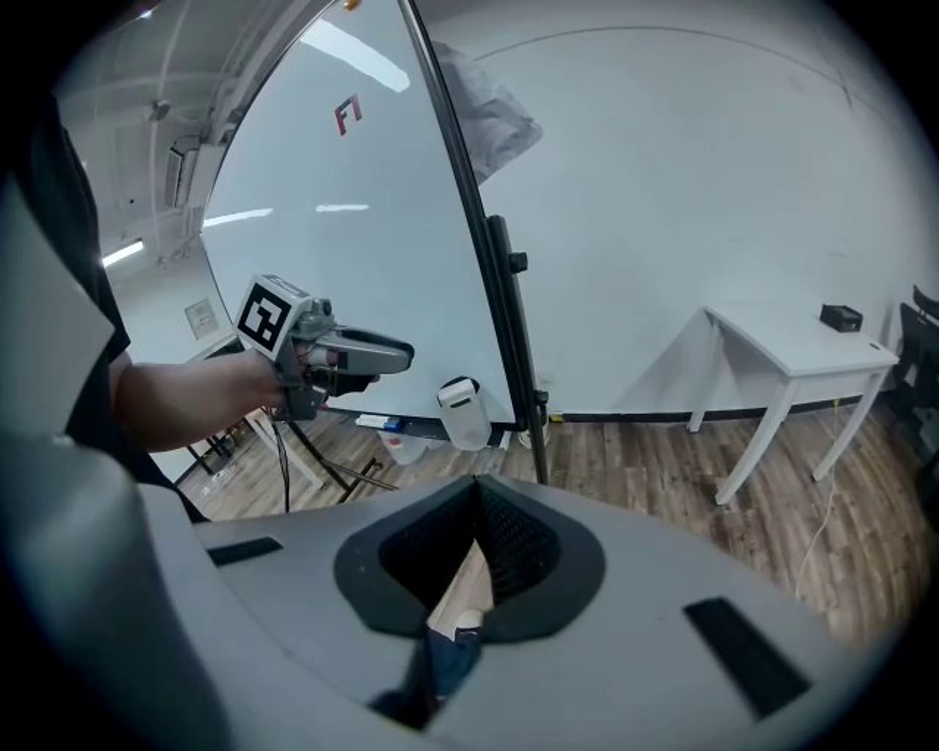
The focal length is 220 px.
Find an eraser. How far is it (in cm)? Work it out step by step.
Position in the image: (458, 392)
Endpoints: (444, 423), (484, 409)
Apparent size = sqrt((484 - 444)^2 + (423 - 409)^2) = 42 px
Actual size ≈ 6.7 cm
Distance = focal length * actual size / apparent size = 220 * 6.7 / 42 = 35.1 cm
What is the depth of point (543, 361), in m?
1.265
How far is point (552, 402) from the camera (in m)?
1.402
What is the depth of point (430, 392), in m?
0.413
